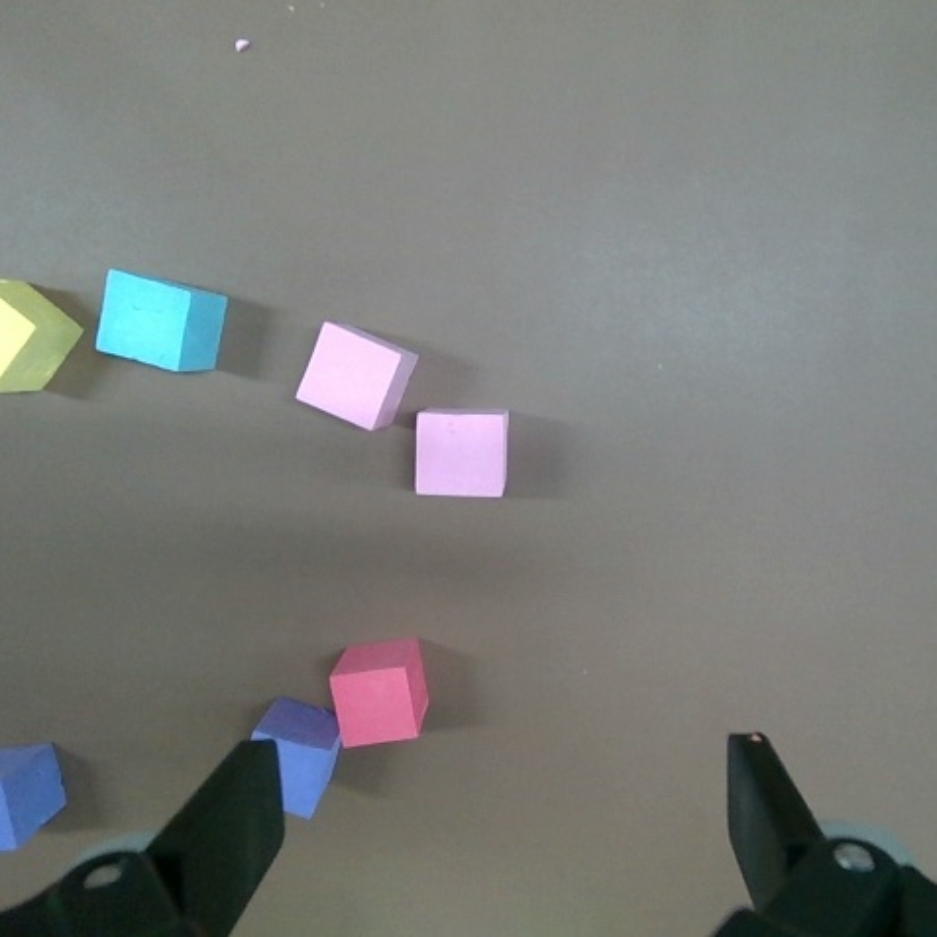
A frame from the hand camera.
[request] left or right to line up w/ the pink cube at pixel [380, 690]?
[reply] left
[request] hmm, the pink block at pixel [358, 376]... left of my hand or right?
[reply] left
[request] Along the gripper's pointing direction, would the pink block at pixel [358, 376] lie beyond a 79cm advance? (Y/N)
[reply] N
[request] Quick check: fingertips to the pink cube at pixel [380, 690], along the approach axis, how far?
[reply] approx. 39.5cm
